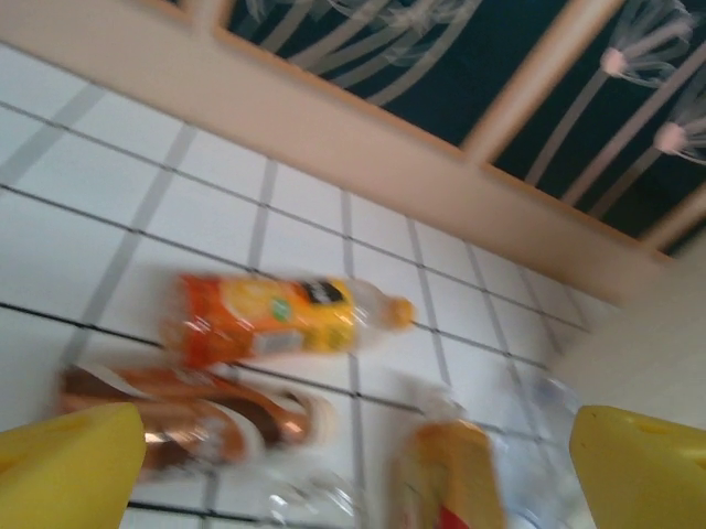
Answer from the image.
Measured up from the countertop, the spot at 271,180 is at 0.000 metres.
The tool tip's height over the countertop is 0.194 metres.
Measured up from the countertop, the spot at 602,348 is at 0.089 metres.
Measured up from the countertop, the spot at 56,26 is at 0.041 metres.
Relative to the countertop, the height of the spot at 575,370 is 0.052 metres.
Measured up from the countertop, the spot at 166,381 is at 0.057 metres.
